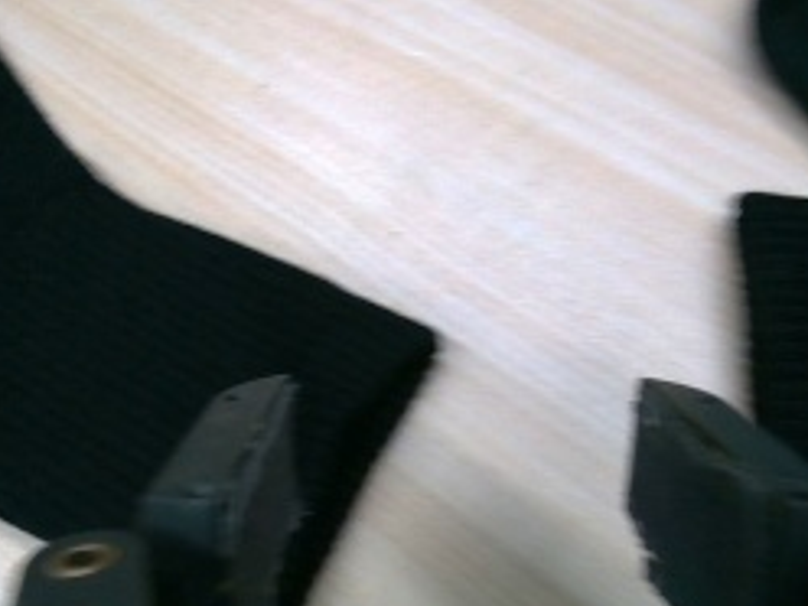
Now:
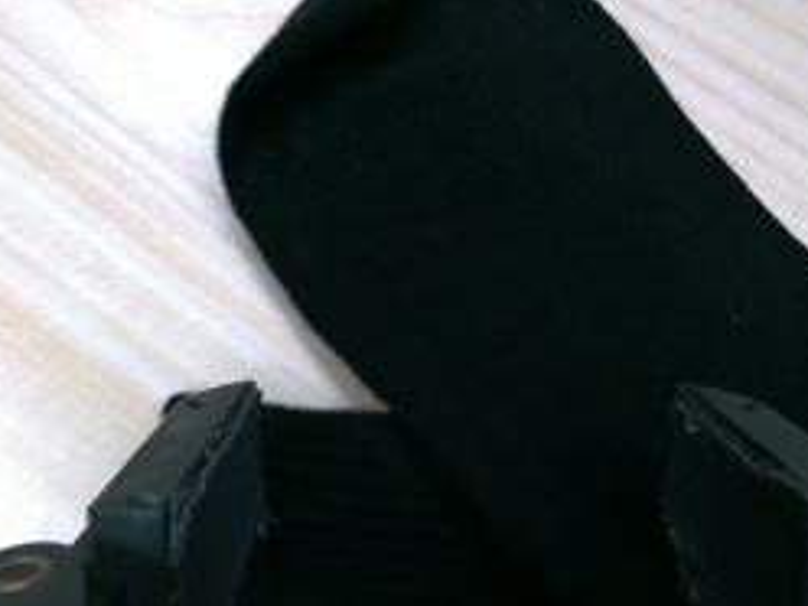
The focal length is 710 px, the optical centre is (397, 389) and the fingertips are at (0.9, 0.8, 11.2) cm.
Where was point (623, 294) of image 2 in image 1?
out of view
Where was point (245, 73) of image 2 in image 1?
out of view
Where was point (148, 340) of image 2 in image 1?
[692, 169]
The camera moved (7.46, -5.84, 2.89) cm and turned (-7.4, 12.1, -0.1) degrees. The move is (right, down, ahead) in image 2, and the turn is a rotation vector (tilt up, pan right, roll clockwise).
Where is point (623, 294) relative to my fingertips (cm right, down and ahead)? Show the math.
Match in image 1: out of view, so can't triangulate
Depth by eye ≈ 13.1 cm
Right of the camera = (x - centre x) · depth / focal length = (623 - 397) · 13.1 / 710 = 4.2 cm
Down from the camera = (y - centre y) · depth / focal length = (294 - 389) · 13.1 / 710 = -1.8 cm
Offset = (right, down, depth) - fingertips = (4.2, -1.8, 13.1) - (0.9, 0.8, 11.2) = (3.3, -2.6, 1.9) cm
Between the fingers? no
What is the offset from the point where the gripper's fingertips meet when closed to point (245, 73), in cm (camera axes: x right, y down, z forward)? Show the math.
Match in image 1: out of view, so can't triangulate
Depth by eye ≈ 12.9 cm
Right of the camera = (x - centre x) · depth / focal length = (245 - 397) · 12.9 / 710 = -2.8 cm
Down from the camera = (y - centre y) · depth / focal length = (73 - 389) · 12.9 / 710 = -5.7 cm
Offset = (right, down, depth) - fingertips = (-2.8, -5.7, 12.9) - (0.9, 0.8, 11.2) = (-3.7, -6.5, 1.7) cm
Between the fingers? no
